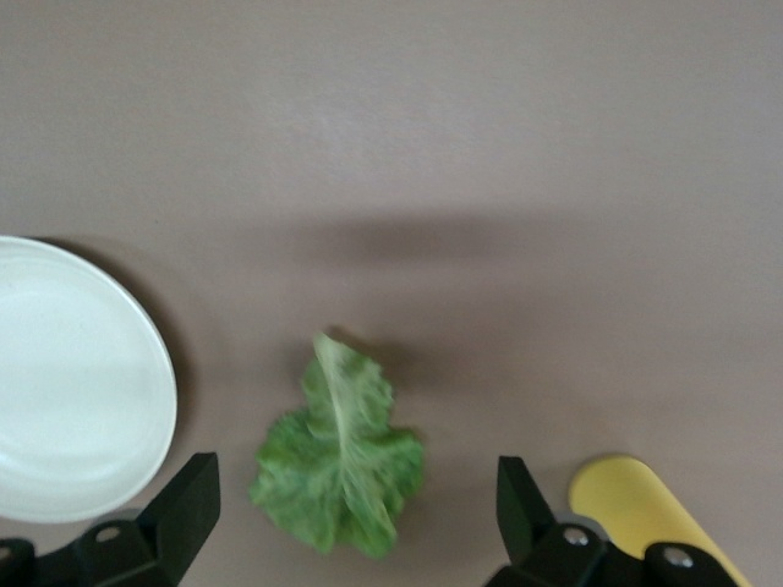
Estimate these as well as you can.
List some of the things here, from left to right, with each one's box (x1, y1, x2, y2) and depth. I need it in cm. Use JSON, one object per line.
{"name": "white plate", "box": [0, 236, 176, 522], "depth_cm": 32.7}
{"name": "green lettuce leaf", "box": [250, 334, 423, 558], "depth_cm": 32.4}
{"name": "yellow cylindrical object", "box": [569, 455, 751, 587], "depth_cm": 29.2}

